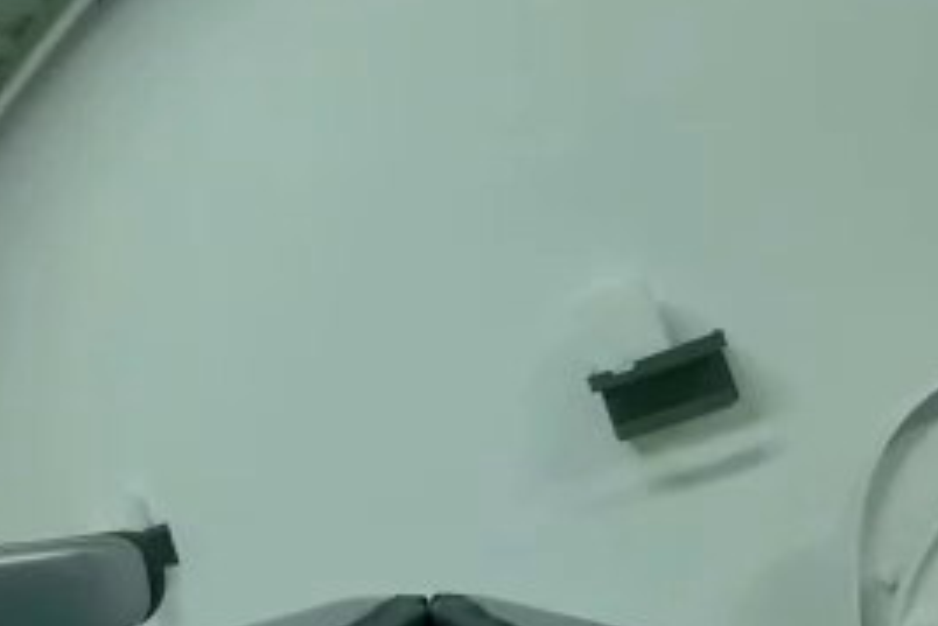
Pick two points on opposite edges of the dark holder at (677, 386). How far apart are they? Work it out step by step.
Physical span ≈ 17.4 cm
Edges: (609, 409), (731, 366)
Span in the image = sqrt((731 - 609)^2 + (409 - 366)^2) = 129 px
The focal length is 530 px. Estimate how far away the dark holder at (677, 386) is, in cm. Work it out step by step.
Distance = focal length * physical span / span in the image = 530 * 17.4 / 129 = 71.5 cm
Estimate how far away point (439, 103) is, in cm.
81.8
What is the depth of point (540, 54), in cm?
74.6
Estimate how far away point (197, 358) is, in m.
1.047
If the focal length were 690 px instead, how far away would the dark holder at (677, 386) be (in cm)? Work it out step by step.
Distance = focal length * physical span / span in the image = 690 * 17.4 / 129 = 93.1 cm
